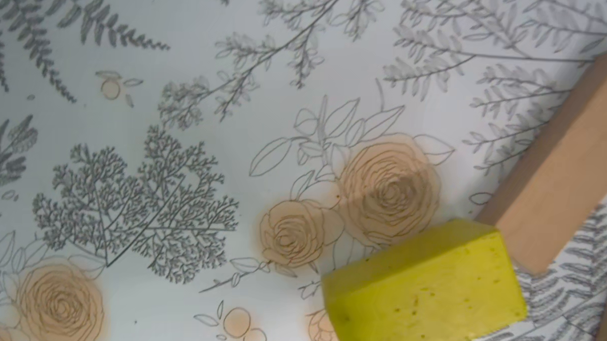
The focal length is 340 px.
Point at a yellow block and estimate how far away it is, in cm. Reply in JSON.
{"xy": [422, 297], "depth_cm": 11.0}
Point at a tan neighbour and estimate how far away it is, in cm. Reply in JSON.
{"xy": [581, 153], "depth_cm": 11.6}
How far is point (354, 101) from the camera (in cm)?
13.0
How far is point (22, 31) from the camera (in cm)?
13.4
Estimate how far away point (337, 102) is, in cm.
13.1
